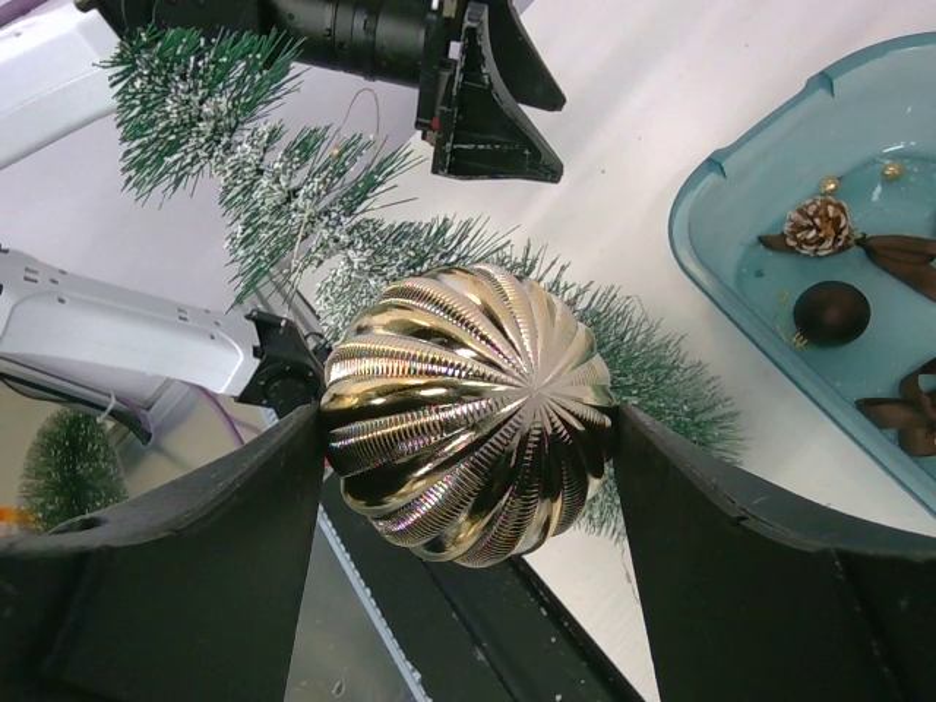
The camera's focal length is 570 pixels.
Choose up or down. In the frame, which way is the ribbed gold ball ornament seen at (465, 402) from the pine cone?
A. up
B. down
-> B
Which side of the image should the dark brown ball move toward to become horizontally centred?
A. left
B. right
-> A
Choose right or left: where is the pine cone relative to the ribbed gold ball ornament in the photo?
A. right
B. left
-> A
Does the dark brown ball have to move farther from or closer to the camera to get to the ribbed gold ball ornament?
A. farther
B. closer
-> B
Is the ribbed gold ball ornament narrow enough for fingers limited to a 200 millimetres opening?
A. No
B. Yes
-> B
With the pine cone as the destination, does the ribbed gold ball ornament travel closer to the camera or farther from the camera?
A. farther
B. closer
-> A
